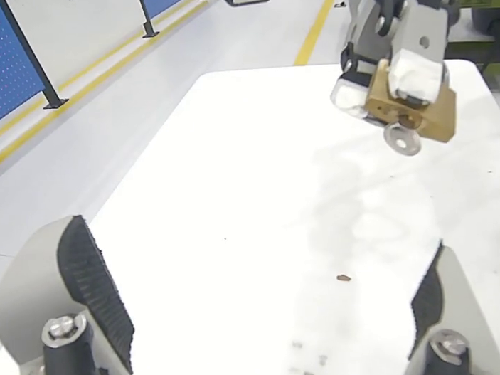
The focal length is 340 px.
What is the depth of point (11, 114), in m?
2.111
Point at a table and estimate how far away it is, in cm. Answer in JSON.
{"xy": [237, 149], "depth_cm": 55.6}
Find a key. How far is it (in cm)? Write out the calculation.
Pixel: (402, 140)
Opposite edges: (384, 130), (420, 149)
Size in the image = √((420 − 384)² + (149 − 130)²) = 41 px
Actual size ≈ 1.9 cm
Depth = focal length × actual size / size in the image = 340 × 1.9 / 41 = 15.8 cm
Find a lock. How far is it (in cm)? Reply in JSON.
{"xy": [440, 117], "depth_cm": 15.9}
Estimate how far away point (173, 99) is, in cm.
223.0
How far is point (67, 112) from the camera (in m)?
2.272
